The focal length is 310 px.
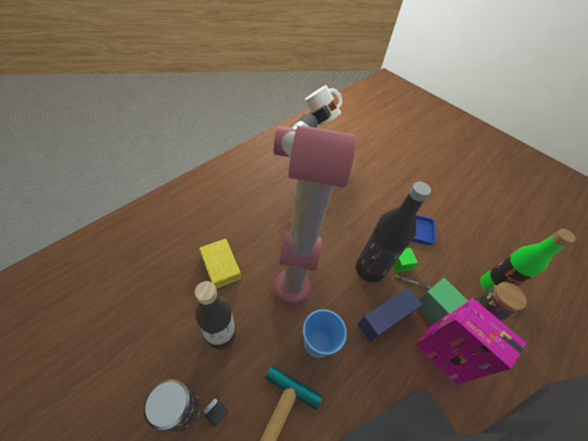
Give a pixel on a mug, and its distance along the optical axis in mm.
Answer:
(323, 99), 844 mm

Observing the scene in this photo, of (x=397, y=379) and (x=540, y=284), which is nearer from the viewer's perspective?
(x=397, y=379)

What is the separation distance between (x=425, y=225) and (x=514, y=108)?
63.8cm

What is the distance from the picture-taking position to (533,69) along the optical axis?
3.290 feet

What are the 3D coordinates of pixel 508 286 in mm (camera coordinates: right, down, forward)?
(440, 135, 628)

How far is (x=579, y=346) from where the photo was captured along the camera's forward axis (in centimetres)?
69.7

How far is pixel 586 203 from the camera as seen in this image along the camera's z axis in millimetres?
975

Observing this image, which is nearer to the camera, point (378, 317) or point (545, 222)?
point (378, 317)

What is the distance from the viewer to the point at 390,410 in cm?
58.0

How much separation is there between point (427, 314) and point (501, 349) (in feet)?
0.633

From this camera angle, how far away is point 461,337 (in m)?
0.542

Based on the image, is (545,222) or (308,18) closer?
(545,222)

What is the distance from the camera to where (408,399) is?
59.4cm

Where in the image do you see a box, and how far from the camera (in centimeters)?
(470, 344), 53.2 centimeters

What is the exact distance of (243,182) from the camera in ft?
2.936

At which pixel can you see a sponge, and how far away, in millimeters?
(220, 264), 691 millimeters

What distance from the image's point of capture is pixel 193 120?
2237 mm

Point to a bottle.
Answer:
[391,236]

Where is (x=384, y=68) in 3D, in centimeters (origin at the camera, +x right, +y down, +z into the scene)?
(40.3, -67.7, 136.5)

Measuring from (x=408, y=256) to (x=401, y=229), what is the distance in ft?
0.651

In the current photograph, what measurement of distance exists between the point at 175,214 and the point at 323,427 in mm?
594
